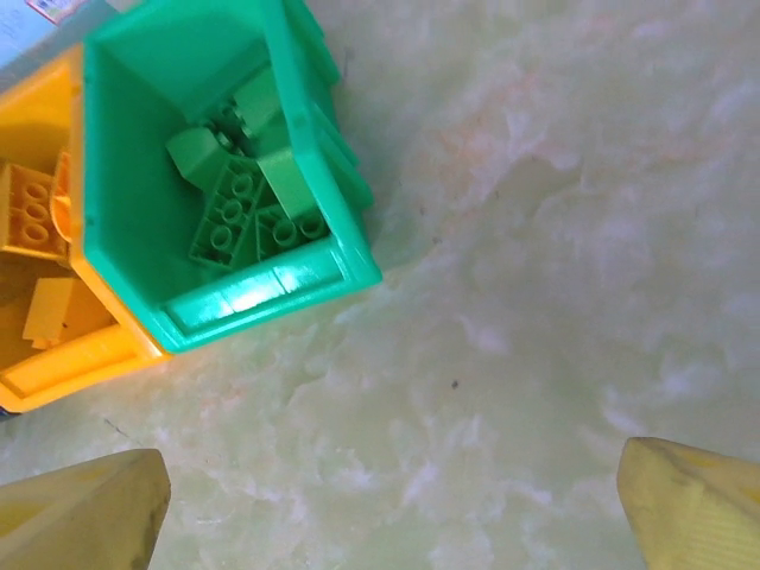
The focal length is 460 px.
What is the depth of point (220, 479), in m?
0.247
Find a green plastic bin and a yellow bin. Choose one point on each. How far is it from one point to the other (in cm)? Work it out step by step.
Green plastic bin: pixel (170, 62), depth ≈ 25.7 cm
Yellow bin: pixel (51, 353), depth ≈ 24.9 cm
Offset in the image plane ≈ 17.3 cm
Depth offset = 25.7 - 24.9 = 0.8 cm
Distance = sqrt(offset in the image plane^2 + depth offset^2) = sqrt(17.3^2 + 0.8^2) = 17.3 cm
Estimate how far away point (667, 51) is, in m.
0.218
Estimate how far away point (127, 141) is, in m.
0.251
